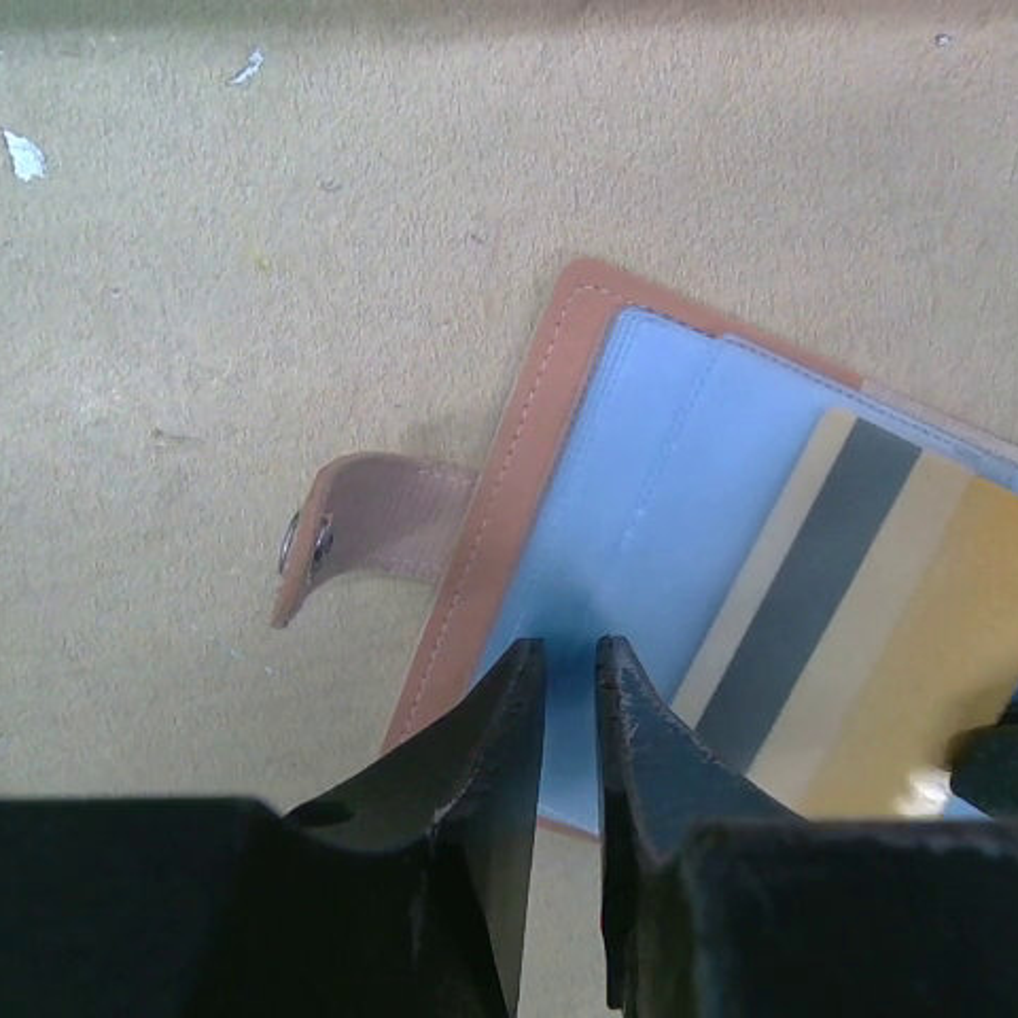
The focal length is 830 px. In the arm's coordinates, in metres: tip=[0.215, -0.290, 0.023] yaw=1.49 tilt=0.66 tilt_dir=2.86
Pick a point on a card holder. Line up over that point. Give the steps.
Card holder: pixel (563, 404)
Where the gripper would land: (568, 652)
Gap right in the image ≈ 0.000 m
Gap up in the image ≈ 0.044 m
Image right, in the arm's axes = (cos(yaw), sin(yaw)) = (cos(1.49), sin(1.49)) = (0.081, 0.997)
Image up, in the arm's axes = (-sin(yaw), cos(yaw)) = (-0.997, 0.081)
Move = gap right × image right + gap up × image up = 0.000 × (0.081, 0.997) + 0.044 × (-0.997, 0.081) = (-0.044, 0.004) m
Goal = tip + move = (0.215, -0.290) + (-0.044, 0.004) = (0.171, -0.286) m
Length of the move = √((-0.044)² + 0.004²) = 0.044 m
Lined up already (within 0.02 m)? 0.044 ≥ 0.02, so no
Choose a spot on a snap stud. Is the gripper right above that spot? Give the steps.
Snap stud: pixel (319, 548)
Where the gripper would land: (568, 652)
Gap right in the image ≈ -0.043 m
Gap up in the image ≈ 0.020 m
Image right, in the arm's axes = (cos(yaw), sin(yaw)) = (cos(1.49), sin(1.49)) = (0.081, 0.997)
Image up, in the arm's axes = (-sin(yaw), cos(yaw)) = (-0.997, 0.081)
Move = gap right × image right + gap up × image up = -0.043 × (0.081, 0.997) + 0.020 × (-0.997, 0.081) = (-0.023, -0.041) m
Goal = tip + move = (0.215, -0.290) + (-0.023, -0.041) = (0.192, -0.331) m
Length of the move = √((-0.023)² + (-0.041)²) = 0.047 m
Lined up (within 0.02 m)? 0.047 ≥ 0.02, so no
